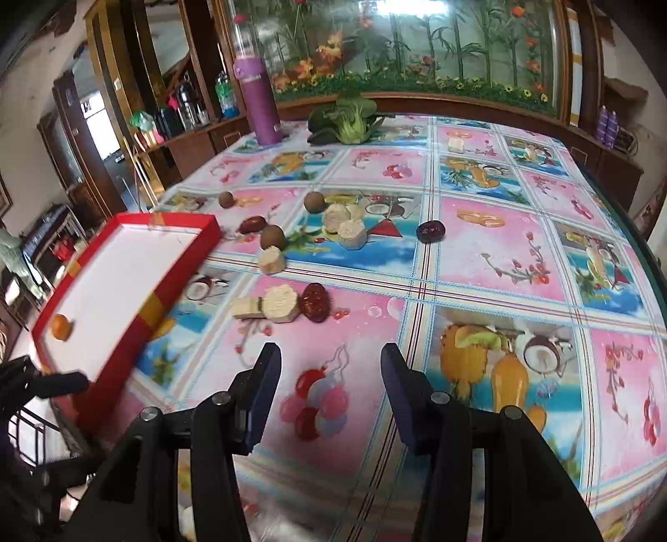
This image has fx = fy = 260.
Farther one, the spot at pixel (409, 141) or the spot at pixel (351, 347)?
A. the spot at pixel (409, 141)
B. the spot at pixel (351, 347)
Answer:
A. the spot at pixel (409, 141)
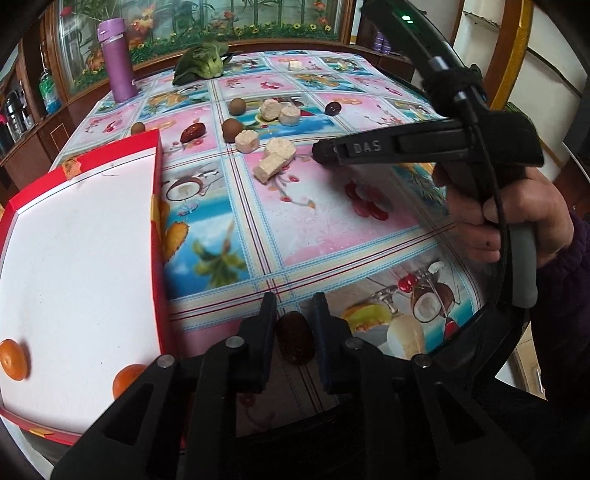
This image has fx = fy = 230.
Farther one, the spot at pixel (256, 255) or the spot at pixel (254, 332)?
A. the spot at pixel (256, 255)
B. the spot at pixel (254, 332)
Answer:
A. the spot at pixel (256, 255)
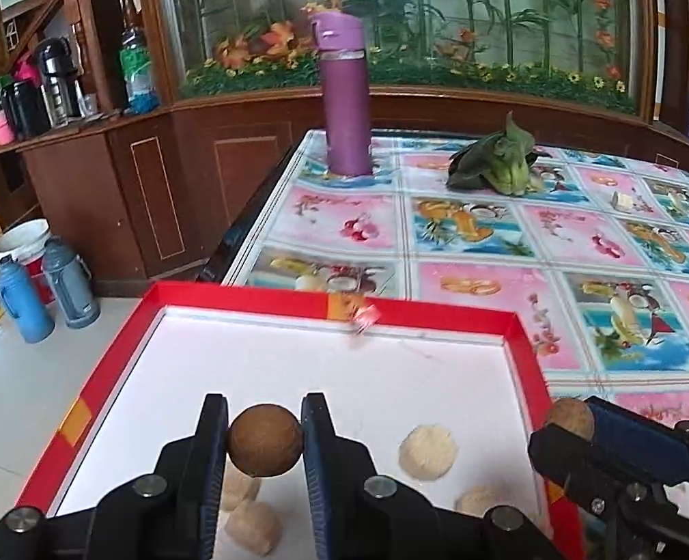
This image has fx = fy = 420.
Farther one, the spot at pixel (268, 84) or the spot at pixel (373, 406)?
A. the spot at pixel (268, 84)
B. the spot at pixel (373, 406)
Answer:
A. the spot at pixel (268, 84)
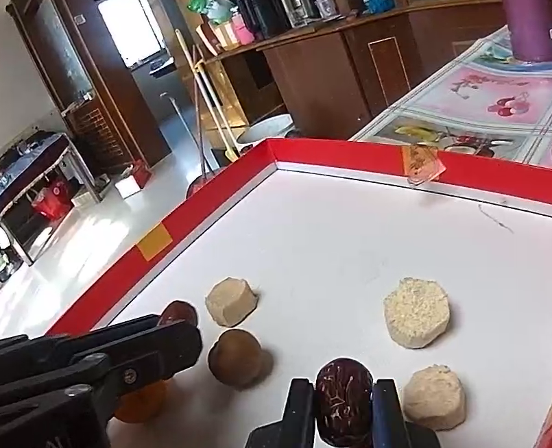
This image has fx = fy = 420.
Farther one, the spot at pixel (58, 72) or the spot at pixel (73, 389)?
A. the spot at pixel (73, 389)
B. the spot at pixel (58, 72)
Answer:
B. the spot at pixel (58, 72)
